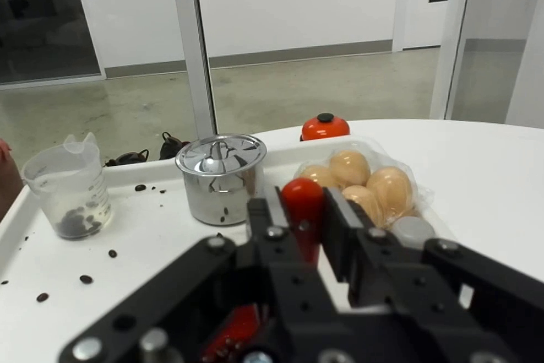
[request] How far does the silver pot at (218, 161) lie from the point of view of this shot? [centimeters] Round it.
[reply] 41
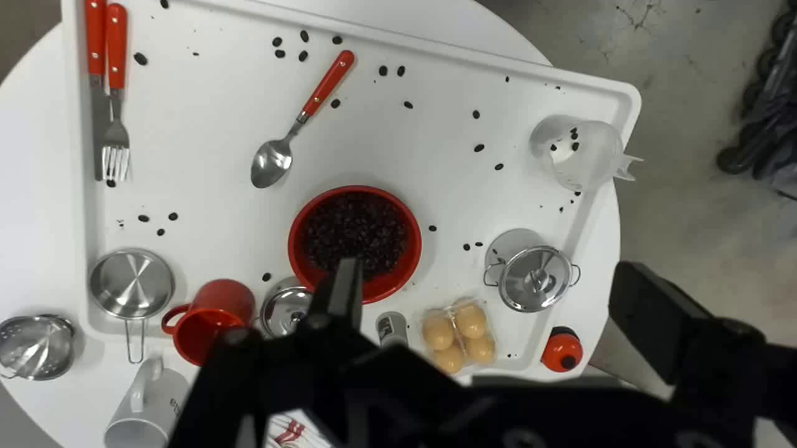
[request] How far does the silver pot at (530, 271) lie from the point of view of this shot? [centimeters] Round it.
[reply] 59
